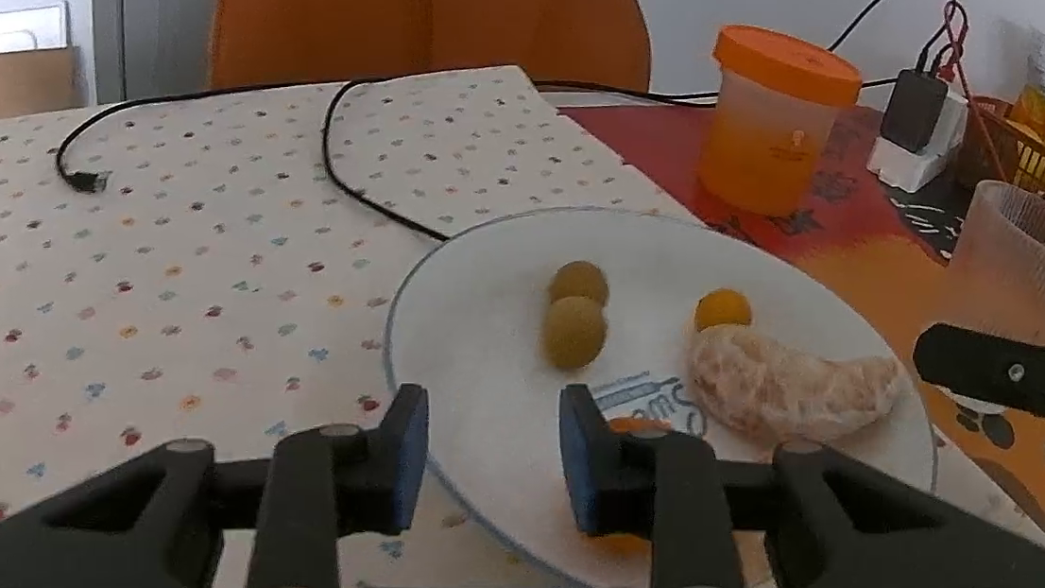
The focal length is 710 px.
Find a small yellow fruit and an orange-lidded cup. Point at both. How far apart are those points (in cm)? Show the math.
Small yellow fruit: pixel (575, 326), depth ≈ 26.5 cm
Orange-lidded cup: pixel (785, 87), depth ≈ 39.6 cm
Offset in the image plane ≈ 18.9 cm
Depth offset = 39.6 − 26.5 = 13.1 cm
Straight-line distance = √(offset in the image plane² + depth offset²) = √(18.9² + 13.1²) = 23.0 cm
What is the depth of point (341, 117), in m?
0.46
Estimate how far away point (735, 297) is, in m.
0.29
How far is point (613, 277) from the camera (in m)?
0.31
